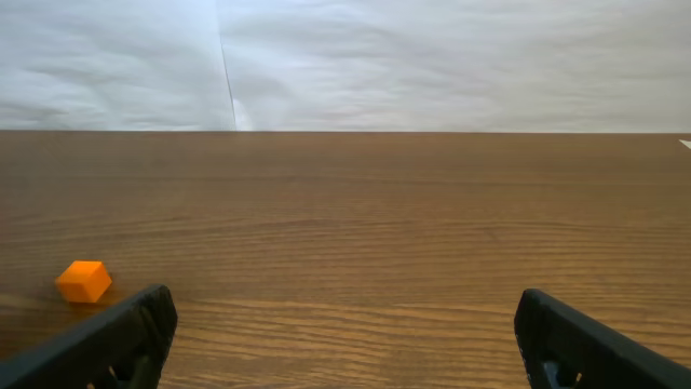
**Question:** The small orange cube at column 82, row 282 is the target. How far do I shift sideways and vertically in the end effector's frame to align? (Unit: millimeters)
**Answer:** Go 231 mm to the left and 136 mm down.

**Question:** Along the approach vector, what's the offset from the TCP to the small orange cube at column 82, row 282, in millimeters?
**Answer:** Close to 157 mm.

